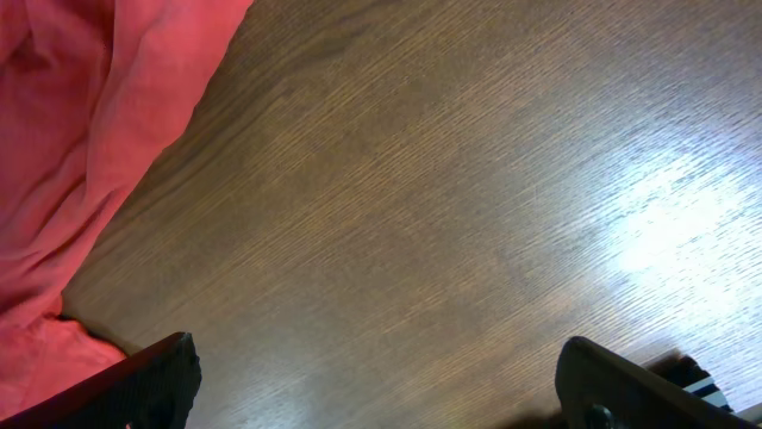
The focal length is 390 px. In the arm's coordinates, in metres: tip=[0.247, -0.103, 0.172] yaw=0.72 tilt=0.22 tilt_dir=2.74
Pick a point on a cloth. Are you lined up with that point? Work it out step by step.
Cloth: at (110, 63)
Where the gripper would land: (404, 202)
Gap right in the picture ≈ -0.207 m
Gap up in the picture ≈ 0.094 m
Picture right, in the arm's axes = (cos(yaw), sin(yaw)) = (cos(0.72), sin(0.72)) = (0.752, 0.659)
Picture up, in the arm's axes = (-sin(yaw), cos(yaw)) = (-0.659, 0.752)
Move = gap right * picture right + gap up * picture up = -0.207 * (0.752, 0.659) + 0.094 * (-0.659, 0.752) = (-0.218, -0.066) m
New position = tip + move = (0.247, -0.103) + (-0.218, -0.066) = (0.029, -0.169) m
Length of the move = sqrt((-0.218)^2 + (-0.066)^2) = 0.228 m
Lined up (within 0.02 m)? 0.228 >= 0.02, so no
